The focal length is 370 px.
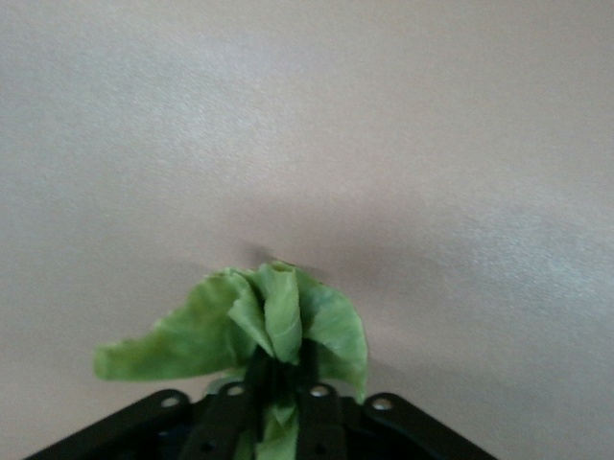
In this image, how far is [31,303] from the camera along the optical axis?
6.33 inches

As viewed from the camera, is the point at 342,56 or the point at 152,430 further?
the point at 342,56

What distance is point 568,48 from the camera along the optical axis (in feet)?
0.449

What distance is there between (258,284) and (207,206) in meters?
0.040

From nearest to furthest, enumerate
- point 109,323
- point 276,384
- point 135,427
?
point 135,427, point 276,384, point 109,323

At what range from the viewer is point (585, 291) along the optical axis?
0.149 metres

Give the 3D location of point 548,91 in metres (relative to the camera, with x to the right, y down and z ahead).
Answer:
(0.090, -0.054, 0.139)

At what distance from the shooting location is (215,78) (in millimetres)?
144

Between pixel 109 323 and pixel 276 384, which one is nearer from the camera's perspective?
pixel 276 384

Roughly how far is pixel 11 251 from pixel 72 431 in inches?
3.38

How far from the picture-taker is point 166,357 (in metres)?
0.137

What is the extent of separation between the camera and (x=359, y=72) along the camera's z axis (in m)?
0.141

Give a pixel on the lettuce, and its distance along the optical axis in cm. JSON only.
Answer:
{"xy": [260, 331], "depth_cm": 13.0}

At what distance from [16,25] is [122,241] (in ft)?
0.304

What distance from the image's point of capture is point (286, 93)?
14.4 centimetres

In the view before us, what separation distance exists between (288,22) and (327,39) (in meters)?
0.016

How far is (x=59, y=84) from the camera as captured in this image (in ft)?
0.483

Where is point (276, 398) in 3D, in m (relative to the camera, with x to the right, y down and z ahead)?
(-0.012, 0.061, 0.137)
